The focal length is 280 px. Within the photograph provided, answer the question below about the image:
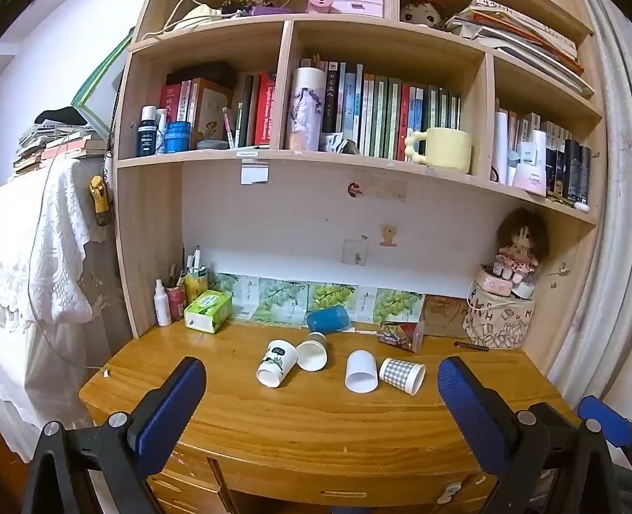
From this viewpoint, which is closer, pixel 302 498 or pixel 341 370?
pixel 302 498

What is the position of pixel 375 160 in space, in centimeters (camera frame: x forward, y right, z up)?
(44.0, 9.9, 16.3)

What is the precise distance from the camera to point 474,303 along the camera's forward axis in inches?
28.62

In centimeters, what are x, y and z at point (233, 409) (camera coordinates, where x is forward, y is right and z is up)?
(44.1, -15.4, -27.9)

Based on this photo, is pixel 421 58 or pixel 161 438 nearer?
pixel 161 438

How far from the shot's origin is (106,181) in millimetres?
487

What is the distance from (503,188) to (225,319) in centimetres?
75.7

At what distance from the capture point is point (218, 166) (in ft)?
2.479

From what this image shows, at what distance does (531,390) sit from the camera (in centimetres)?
48.2

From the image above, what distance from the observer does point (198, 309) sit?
680 millimetres

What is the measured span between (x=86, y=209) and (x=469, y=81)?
873 millimetres

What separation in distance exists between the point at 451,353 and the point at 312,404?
0.421 metres

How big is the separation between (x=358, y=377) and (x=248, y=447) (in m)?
0.255

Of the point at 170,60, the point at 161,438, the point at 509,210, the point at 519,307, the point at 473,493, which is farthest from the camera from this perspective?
the point at 509,210

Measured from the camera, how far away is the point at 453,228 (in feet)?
2.428

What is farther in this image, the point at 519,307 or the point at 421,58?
the point at 519,307

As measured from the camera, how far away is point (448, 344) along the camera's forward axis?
0.701 m

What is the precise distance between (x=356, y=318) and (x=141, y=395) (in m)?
0.628

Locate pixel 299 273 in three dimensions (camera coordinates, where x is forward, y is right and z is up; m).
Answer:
(0.822, -0.050, -0.050)

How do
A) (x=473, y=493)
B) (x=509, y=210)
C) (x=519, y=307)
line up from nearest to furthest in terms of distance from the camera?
(x=473, y=493)
(x=519, y=307)
(x=509, y=210)

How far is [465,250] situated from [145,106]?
962mm

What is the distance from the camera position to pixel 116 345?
60.9cm

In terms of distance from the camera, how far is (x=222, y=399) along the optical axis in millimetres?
462
